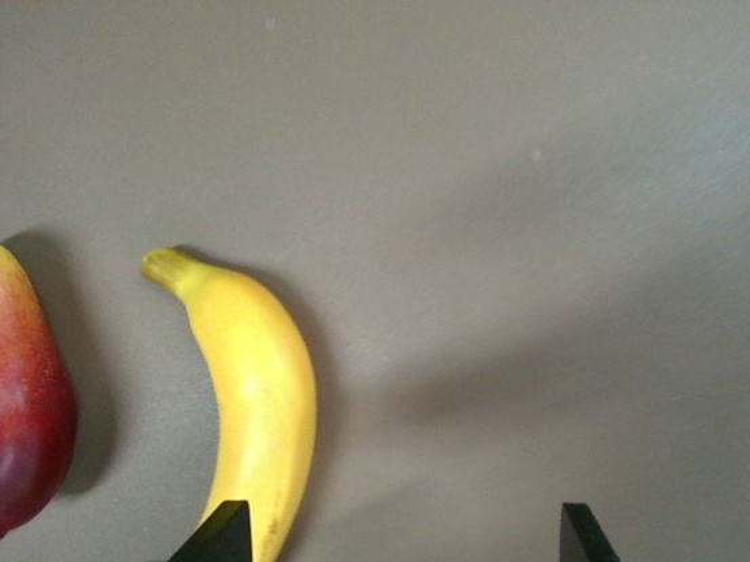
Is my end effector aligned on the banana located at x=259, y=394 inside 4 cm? No.
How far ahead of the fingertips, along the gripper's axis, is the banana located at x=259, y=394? 4.4 cm.
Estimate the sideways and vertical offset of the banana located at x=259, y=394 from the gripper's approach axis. 5.9 cm left, 3.4 cm up.
